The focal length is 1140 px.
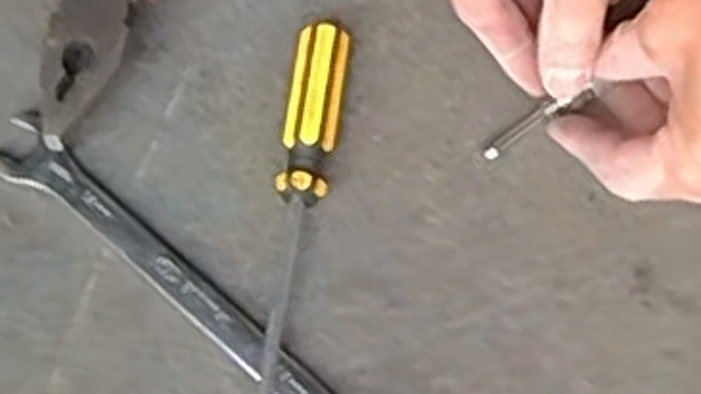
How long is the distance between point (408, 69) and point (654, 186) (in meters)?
0.11

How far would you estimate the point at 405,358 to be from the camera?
0.40m

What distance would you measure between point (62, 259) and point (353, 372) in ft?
0.36

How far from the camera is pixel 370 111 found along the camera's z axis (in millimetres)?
429

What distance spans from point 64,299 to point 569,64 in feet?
0.64

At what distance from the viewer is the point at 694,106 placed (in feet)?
1.15

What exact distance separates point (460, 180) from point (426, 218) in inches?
0.79

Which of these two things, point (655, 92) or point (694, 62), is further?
point (655, 92)

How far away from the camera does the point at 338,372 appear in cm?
39.4

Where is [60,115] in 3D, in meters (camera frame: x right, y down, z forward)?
(-0.102, -0.028, 0.394)

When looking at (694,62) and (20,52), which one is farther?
(20,52)

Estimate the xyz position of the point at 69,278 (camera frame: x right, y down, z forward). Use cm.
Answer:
(-9.9, 2.9, 39.9)

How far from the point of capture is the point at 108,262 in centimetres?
40.2

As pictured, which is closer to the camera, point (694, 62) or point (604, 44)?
point (694, 62)

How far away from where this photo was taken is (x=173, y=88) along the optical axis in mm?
426

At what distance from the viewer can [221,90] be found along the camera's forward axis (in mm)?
427

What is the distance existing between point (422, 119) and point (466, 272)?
0.204ft

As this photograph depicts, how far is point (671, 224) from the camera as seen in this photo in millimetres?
419

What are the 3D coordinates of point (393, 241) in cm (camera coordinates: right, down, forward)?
(1.5, 1.6, 41.0)

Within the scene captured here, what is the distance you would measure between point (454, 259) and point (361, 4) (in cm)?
10.8

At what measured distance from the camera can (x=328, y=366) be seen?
1.294 feet
